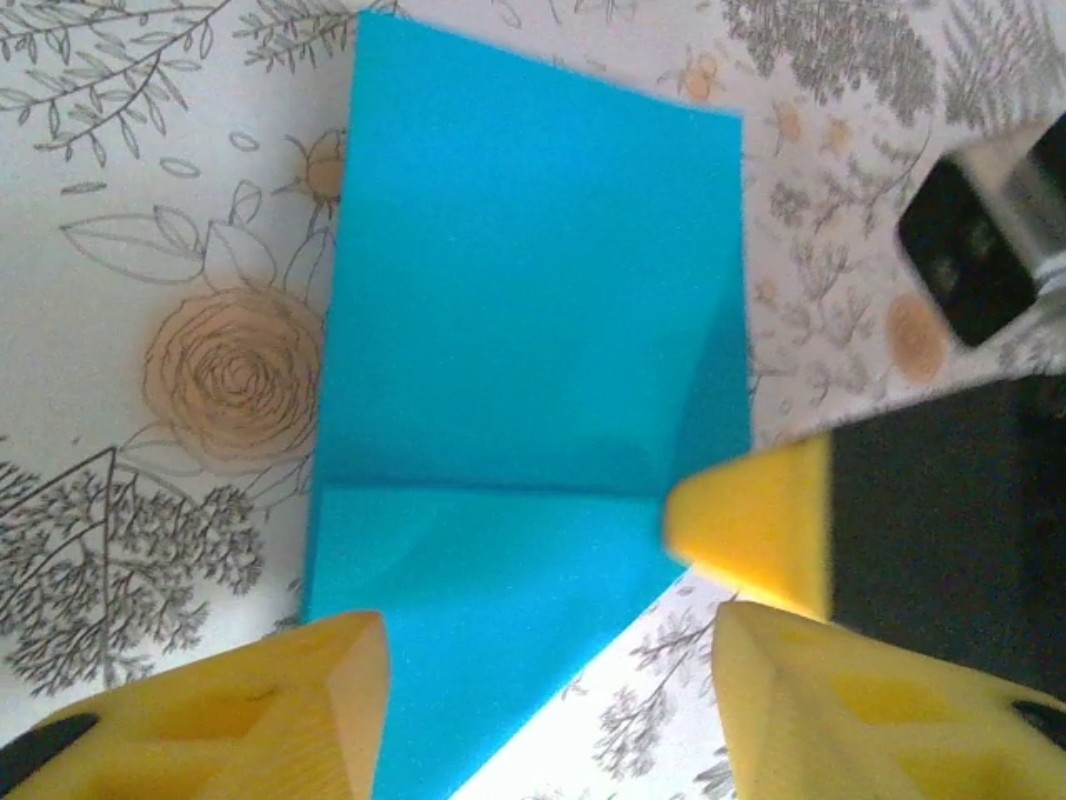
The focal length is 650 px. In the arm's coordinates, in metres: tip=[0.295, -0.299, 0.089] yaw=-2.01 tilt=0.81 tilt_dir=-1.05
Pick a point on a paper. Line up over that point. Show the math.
Paper: at (538, 354)
Where the gripper would land: (425, 602)
Gap right in the picture ≈ 0.026 m
Gap up in the picture ≈ 0.055 m
Picture right, in the arm's axes = (cos(yaw), sin(yaw)) = (cos(-2.01), sin(-2.01)) = (-0.425, -0.905)
Picture up, in the arm's axes = (-sin(yaw), cos(yaw)) = (0.905, -0.425)
Move = gap right × picture right + gap up × picture up = 0.026 × (-0.425, -0.905) + 0.055 × (0.905, -0.425) = (0.039, -0.047) m
Target = tip + move = (0.295, -0.299) + (0.039, -0.047) = (0.334, -0.346) m
Distance to move = √(0.039² + (-0.047)²) = 0.061 m
Lined up before moving (within 0.02 m)? 0.061 ≥ 0.02, so no
